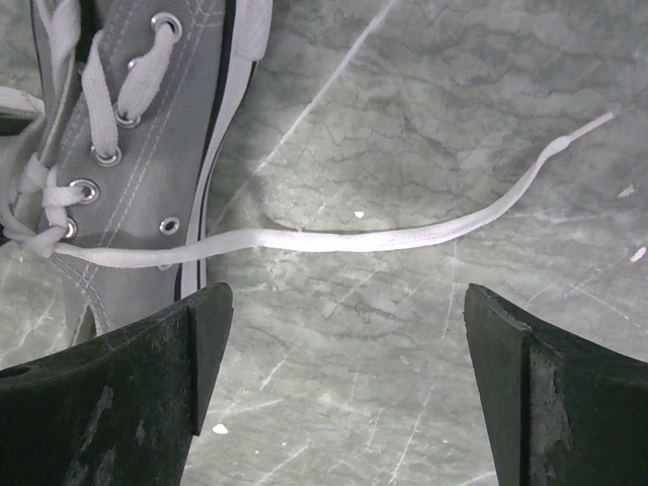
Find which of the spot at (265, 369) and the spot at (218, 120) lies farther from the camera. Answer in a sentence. The more distant is the spot at (265, 369).
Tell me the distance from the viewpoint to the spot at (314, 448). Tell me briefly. Roughly 11.1 inches.
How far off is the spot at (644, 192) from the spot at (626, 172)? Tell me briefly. About 0.5 inches apart.
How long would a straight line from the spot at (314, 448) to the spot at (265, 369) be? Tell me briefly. 2.6 inches
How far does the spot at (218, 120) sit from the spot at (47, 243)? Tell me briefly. Roughly 3.0 inches in a straight line.
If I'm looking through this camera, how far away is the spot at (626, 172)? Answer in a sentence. It's roughly 6.8 inches from the lens.
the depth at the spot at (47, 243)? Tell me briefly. Around 6.6 inches.
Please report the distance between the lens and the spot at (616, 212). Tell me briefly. 7.1 inches from the camera.
